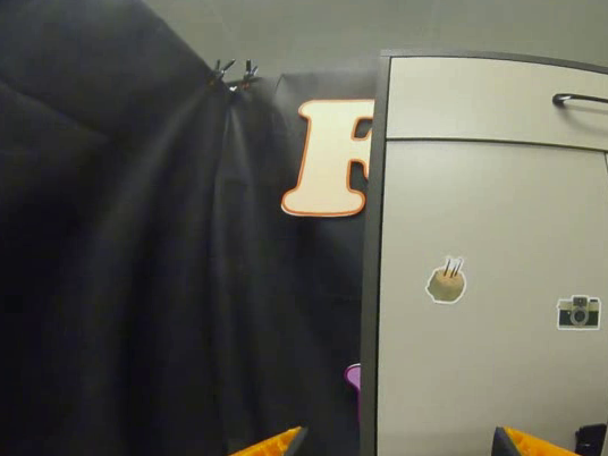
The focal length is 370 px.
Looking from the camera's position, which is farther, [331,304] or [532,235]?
[331,304]

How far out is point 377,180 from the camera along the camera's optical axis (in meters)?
0.39

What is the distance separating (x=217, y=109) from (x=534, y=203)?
82.4 cm

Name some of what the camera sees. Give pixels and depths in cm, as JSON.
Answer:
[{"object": "pale grey two-door shoe cabinet", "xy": [551, 336], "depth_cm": 27.4}]

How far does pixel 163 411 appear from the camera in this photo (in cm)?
54.8

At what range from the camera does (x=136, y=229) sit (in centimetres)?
59.3

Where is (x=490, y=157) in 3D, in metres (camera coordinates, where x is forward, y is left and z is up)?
(0.356, -0.199, 0.095)

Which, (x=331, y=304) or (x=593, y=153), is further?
(x=331, y=304)

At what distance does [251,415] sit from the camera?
0.69 metres

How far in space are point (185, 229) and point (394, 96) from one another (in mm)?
497

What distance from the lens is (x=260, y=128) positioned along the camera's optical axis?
3.045 feet

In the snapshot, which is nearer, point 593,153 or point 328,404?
point 593,153

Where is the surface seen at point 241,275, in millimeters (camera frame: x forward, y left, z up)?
(791, 142, -113)

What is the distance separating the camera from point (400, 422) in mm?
299

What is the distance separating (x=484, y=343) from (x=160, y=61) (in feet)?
2.59

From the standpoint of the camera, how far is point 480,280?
0.32 meters

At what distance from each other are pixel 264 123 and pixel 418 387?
824mm

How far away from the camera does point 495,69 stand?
0.40 meters
